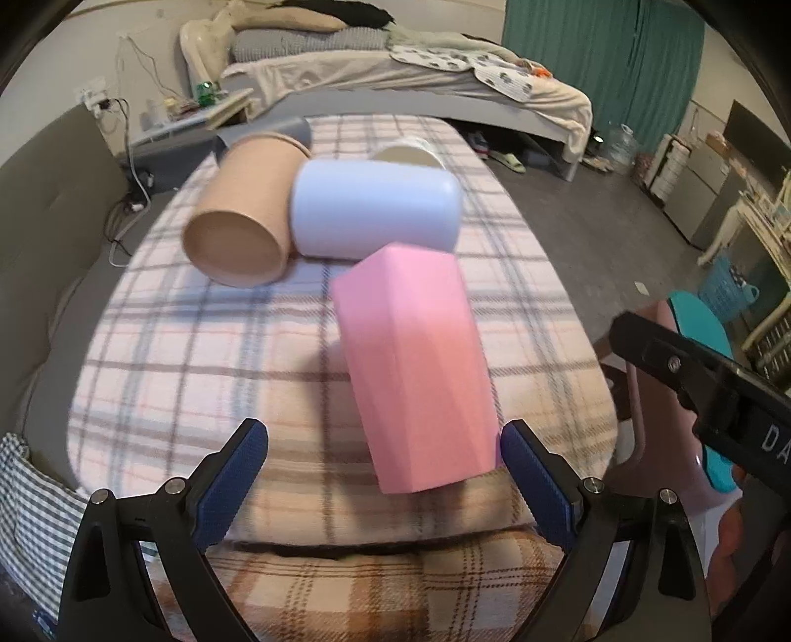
in the image, relative to the tan cup located at (237, 235), is the pink hexagonal cup located at (410, 341) left or right? Format: JSON
Answer: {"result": "right"}
Which direction on screen, down or up, brings the pink hexagonal cup located at (410, 341) to the tan cup located at (237, 235)? Format: JSON
Answer: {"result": "up"}
Hey, can you tell me whether the pink hexagonal cup located at (410, 341) is closer to the camera or farther from it than the tan cup located at (237, 235)? Format: JSON
Answer: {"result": "closer"}
For grasp planning: is the width of the pink hexagonal cup located at (410, 341) more than 7cm? Format: JSON
Answer: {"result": false}
